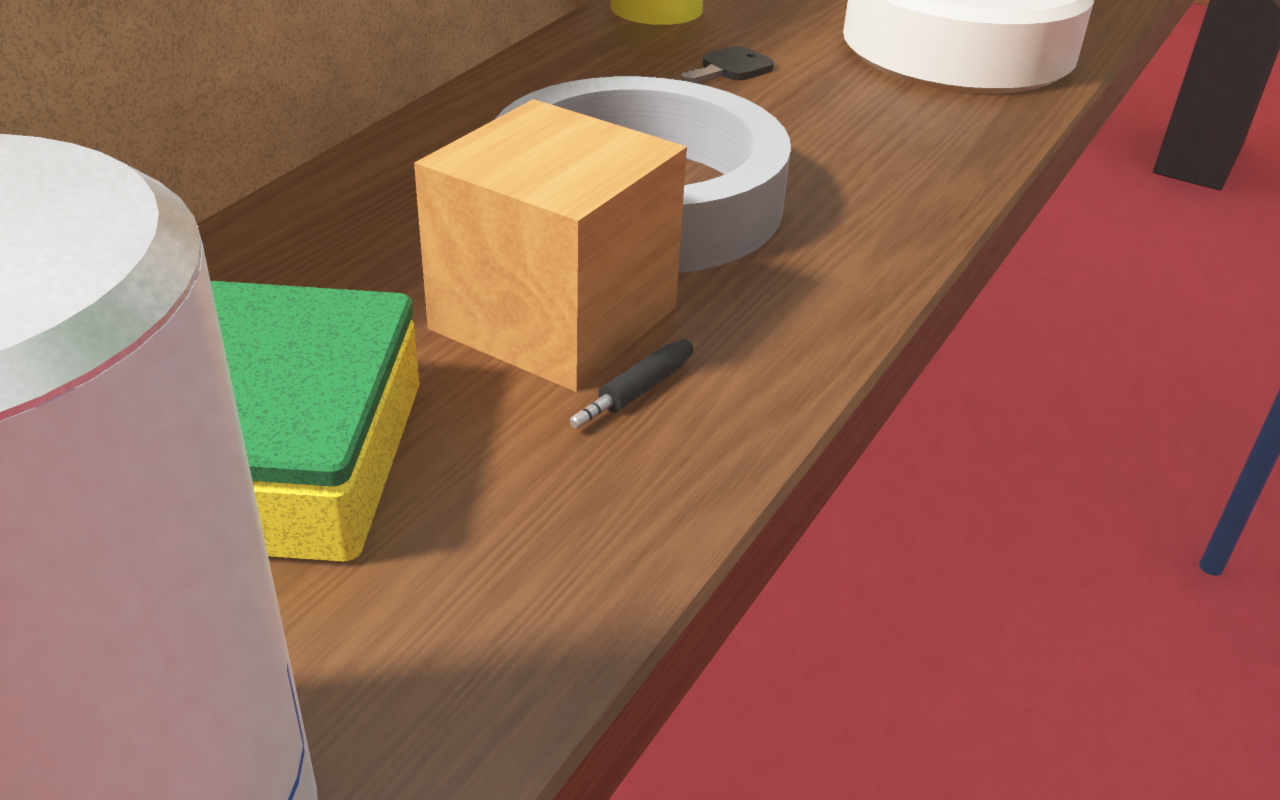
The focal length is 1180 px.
Camera-to-plug at pixel x=636, y=381 range? Answer: roughly 31.2 centimetres
Camera-to-key at pixel x=731, y=65 range? Answer: roughly 50.0 centimetres
Camera-to-cube at pixel x=551, y=239 range? Answer: roughly 29.5 centimetres
Camera-to-point at x=1069, y=17 range? Answer: roughly 48.3 centimetres
Camera-to-point at x=222, y=380 range? Answer: roughly 14.9 centimetres
Camera-to-point at x=750, y=434 range? Answer: roughly 30.7 centimetres
is the camera less than 8 centimetres away from the point at x=145, y=365 Answer: no
How far does the plug at pixel x=636, y=381 sit from the cube at pixel x=551, y=239? Answer: roughly 4.5 centimetres
